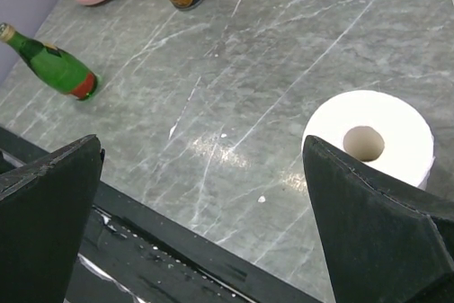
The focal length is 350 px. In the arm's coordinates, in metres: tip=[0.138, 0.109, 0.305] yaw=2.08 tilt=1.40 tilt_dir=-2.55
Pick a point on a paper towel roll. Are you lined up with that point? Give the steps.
Paper towel roll: at (369, 124)
Spot straight below the gripper: (325, 239)
Offset right in the picture ≈ 0.068 m
Offset up in the picture ≈ 0.083 m
Picture right, in the arm's axes = (cos(yaw), sin(yaw)) = (cos(2.08), sin(2.08)) = (-0.487, 0.873)
Picture up, in the arm's axes = (-sin(yaw), cos(yaw)) = (-0.873, -0.487)
Move = offset right × picture right + offset up × picture up = 0.068 × (-0.487, 0.873) + 0.083 × (-0.873, -0.487) = (-0.106, 0.019) m
Goal = tip + move = (0.138, 0.109) + (-0.106, 0.019) = (0.032, 0.128) m
Length of the move = √((-0.106)² + 0.019²) = 0.108 m
Lined up (within 0.02 m)? 0.108 ≥ 0.02, so no
